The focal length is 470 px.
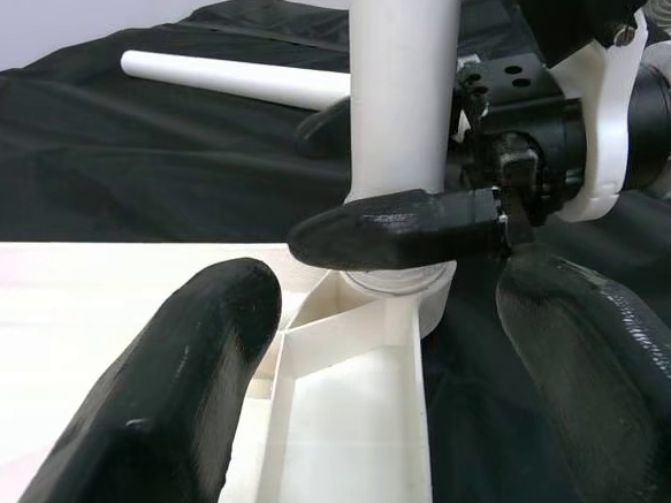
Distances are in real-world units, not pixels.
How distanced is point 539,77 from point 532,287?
0.101 meters

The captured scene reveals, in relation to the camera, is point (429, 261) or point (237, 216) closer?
point (429, 261)

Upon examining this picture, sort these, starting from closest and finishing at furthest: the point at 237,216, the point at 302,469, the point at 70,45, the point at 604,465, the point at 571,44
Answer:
the point at 604,465
the point at 571,44
the point at 302,469
the point at 237,216
the point at 70,45

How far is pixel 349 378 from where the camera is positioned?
0.717 ft

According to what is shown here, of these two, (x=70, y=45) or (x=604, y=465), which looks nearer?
(x=604, y=465)

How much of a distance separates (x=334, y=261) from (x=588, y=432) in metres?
0.095

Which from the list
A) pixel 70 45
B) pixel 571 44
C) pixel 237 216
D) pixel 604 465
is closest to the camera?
pixel 604 465

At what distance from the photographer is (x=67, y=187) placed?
0.391m

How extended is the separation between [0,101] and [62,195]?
18.5 cm

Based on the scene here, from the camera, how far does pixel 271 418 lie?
7.69 inches

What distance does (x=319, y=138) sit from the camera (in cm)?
20.5

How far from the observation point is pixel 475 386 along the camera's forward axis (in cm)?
22.6

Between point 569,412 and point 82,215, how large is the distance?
369 mm

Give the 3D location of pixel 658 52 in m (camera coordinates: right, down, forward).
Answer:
(0.111, -0.068, 0.155)

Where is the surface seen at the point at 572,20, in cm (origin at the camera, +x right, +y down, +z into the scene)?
(6.4, -6.3, 12.3)

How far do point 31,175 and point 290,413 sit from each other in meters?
0.344

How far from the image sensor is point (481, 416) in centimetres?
21.7

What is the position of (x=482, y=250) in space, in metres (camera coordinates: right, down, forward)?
(0.045, 0.000, 0.143)

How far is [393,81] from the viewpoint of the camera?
14.1 cm

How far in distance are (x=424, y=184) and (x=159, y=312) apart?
109 millimetres

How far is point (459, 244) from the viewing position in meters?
0.140

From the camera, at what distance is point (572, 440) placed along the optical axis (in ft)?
0.243

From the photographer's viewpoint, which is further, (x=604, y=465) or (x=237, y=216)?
(x=237, y=216)
